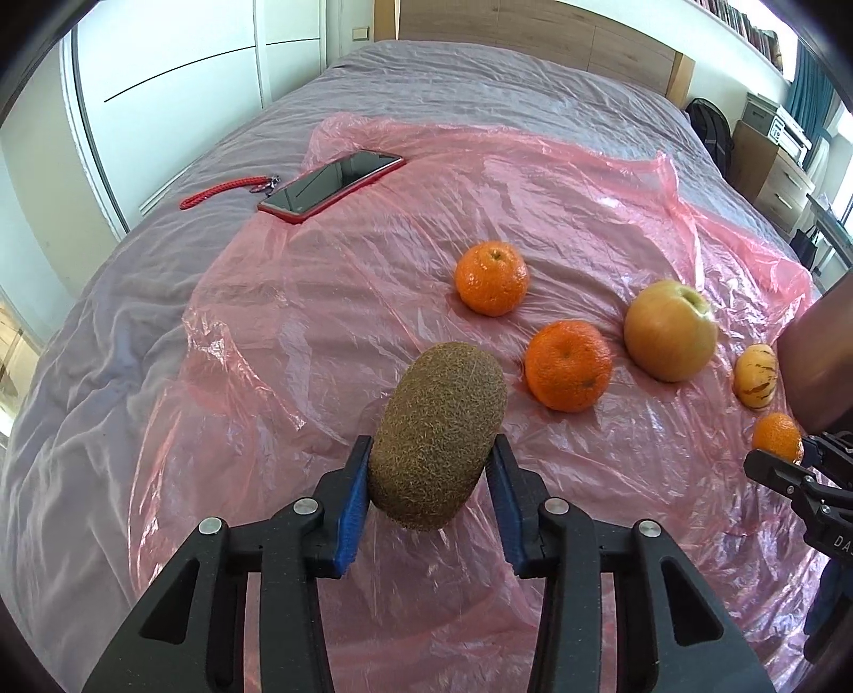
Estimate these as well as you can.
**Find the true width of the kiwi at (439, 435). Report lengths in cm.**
3.8 centimetres

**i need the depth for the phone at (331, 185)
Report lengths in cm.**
28.3 centimetres

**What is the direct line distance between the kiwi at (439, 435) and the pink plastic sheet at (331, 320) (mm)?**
101 millimetres

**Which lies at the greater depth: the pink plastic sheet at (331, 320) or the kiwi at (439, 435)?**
the pink plastic sheet

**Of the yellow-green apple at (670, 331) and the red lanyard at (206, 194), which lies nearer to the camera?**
the yellow-green apple

